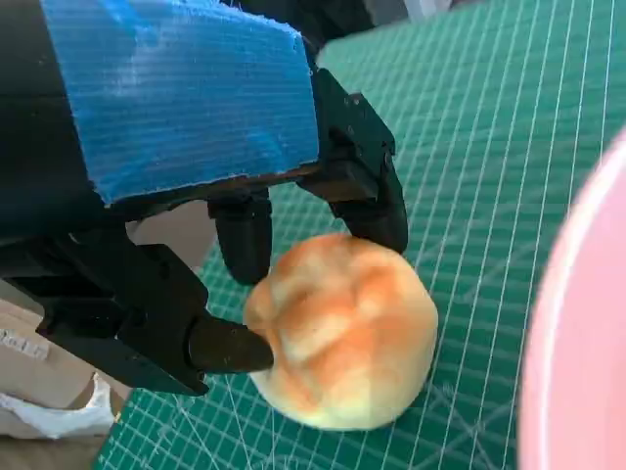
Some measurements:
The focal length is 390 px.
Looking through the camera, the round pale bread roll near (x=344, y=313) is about 12.2 cm away.
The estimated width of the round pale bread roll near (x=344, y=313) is 6.5 cm.
